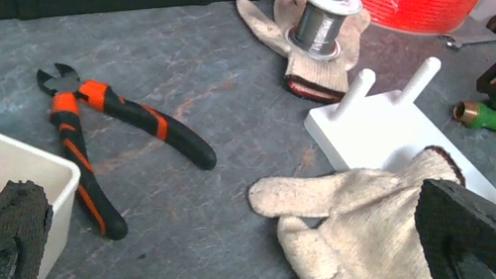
the knit glove at (357,223) sideways distance from gripper:
right 83 mm
remaining TCP advance to the knit glove at (357,223):
128 mm
Camera frame vertical offset sign from the gripper's centerline for the knit glove at (357,223):
down
